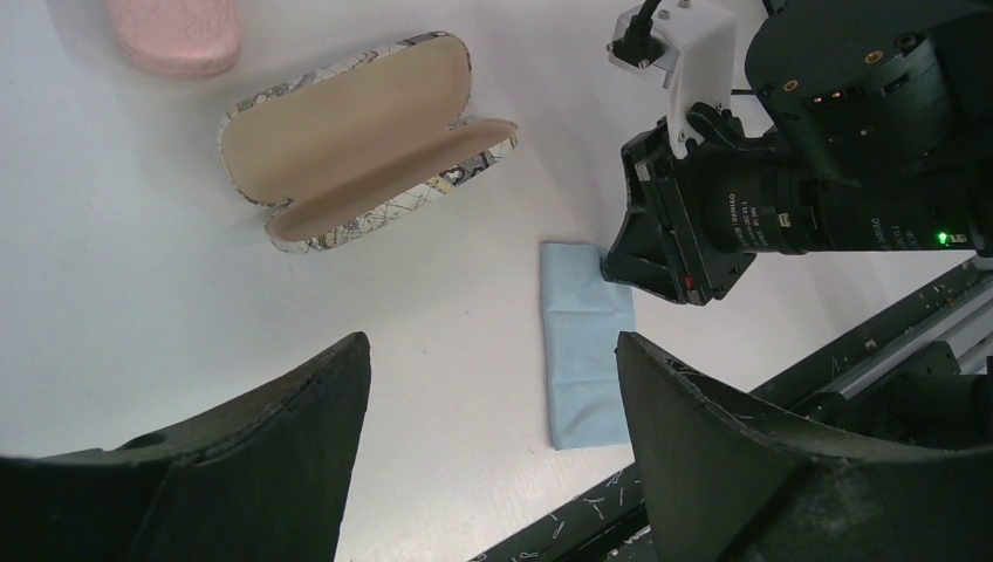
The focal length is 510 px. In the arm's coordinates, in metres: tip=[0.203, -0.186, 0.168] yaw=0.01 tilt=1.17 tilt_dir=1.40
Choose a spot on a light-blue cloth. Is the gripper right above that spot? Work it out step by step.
Light-blue cloth: at (588, 305)
Where the gripper would land: (390, 379)
Gap right in the image ~ 0.136 m
Gap up in the image ~ 0.054 m
Image right, in the arm's axes = (cos(yaw), sin(yaw)) = (cos(0.01), sin(0.01)) = (1.000, 0.010)
Image up, in the arm's axes = (-sin(yaw), cos(yaw)) = (-0.010, 1.000)
Move = gap right * image right + gap up * image up = 0.136 * (1.000, 0.010) + 0.054 * (-0.010, 1.000) = (0.135, 0.055) m
New position = tip + move = (0.203, -0.186) + (0.135, 0.055) = (0.338, -0.131) m
Length of the move = sqrt(0.135**2 + 0.055**2) = 0.146 m
Lined up (within 0.02 m)? 0.146 >= 0.02, so no
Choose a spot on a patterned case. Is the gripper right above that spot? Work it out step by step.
Patterned case: at (425, 192)
Where the gripper would land: (390, 379)
Gap right in the image ~ 0.005 m
Gap up in the image ~ 0.095 m
Image right, in the arm's axes = (cos(yaw), sin(yaw)) = (cos(0.01), sin(0.01)) = (1.000, 0.010)
Image up, in the arm's axes = (-sin(yaw), cos(yaw)) = (-0.010, 1.000)
Move = gap right * image right + gap up * image up = 0.005 * (1.000, 0.010) + 0.095 * (-0.010, 1.000) = (0.004, 0.095) m
New position = tip + move = (0.203, -0.186) + (0.004, 0.095) = (0.207, -0.091) m
Length of the move = sqrt(0.004**2 + 0.095**2) = 0.095 m
Lined up (within 0.02 m)? 0.095 >= 0.02, so no
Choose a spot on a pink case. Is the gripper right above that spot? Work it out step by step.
Pink case: at (177, 34)
Where the gripper would land: (390, 379)
Gap right in the image ~ -0.125 m
Gap up in the image ~ 0.171 m
Image right, in the arm's axes = (cos(yaw), sin(yaw)) = (cos(0.01), sin(0.01)) = (1.000, 0.010)
Image up, in the arm's axes = (-sin(yaw), cos(yaw)) = (-0.010, 1.000)
Move = gap right * image right + gap up * image up = -0.125 * (1.000, 0.010) + 0.171 * (-0.010, 1.000) = (-0.127, 0.170) m
New position = tip + move = (0.203, -0.186) + (-0.127, 0.170) = (0.076, -0.016) m
Length of the move = sqrt((-0.127)**2 + 0.170**2) = 0.212 m
Lined up (within 0.02 m)? 0.212 >= 0.02, so no
